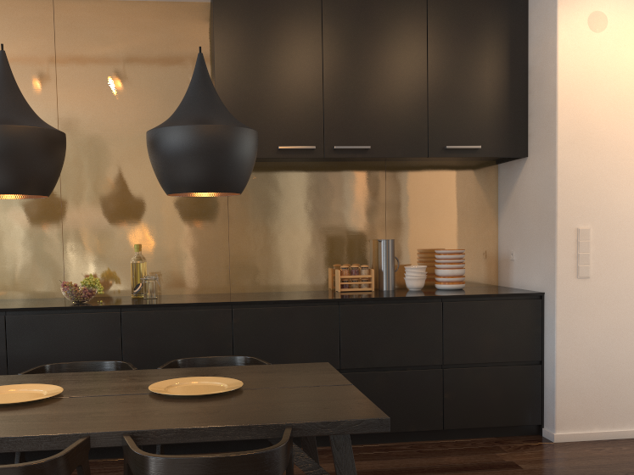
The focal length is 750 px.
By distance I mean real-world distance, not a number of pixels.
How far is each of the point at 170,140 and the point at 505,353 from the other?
2.75 meters

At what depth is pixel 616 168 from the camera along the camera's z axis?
452cm

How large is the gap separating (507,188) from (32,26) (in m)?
3.26

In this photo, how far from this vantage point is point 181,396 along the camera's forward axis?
105 inches

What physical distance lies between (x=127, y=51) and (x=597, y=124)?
294cm

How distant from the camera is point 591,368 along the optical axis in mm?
4491

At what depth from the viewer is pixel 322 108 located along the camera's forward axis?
4614 mm

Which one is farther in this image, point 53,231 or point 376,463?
point 53,231

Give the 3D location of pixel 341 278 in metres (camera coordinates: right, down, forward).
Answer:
(0.17, 0.28, 5.11)

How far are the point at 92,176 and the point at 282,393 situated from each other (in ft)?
8.84

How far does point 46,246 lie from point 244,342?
1.52 meters

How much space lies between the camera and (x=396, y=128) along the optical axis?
469cm

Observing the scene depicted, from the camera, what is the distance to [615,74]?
14.8ft

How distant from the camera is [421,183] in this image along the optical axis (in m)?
5.20

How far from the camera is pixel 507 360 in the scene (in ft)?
15.0

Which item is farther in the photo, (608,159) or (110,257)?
(110,257)

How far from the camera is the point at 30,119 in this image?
2.61 meters

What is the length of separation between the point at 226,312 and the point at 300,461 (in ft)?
6.63

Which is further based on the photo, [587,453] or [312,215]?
[312,215]

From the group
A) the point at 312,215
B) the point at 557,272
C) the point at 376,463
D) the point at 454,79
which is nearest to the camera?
the point at 376,463

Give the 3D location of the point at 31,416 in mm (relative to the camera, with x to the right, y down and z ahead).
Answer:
(-933, 583, 2392)

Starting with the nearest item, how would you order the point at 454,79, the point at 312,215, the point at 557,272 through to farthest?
1. the point at 557,272
2. the point at 454,79
3. the point at 312,215

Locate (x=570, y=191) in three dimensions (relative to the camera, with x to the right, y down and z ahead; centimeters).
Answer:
(148, -27, 447)
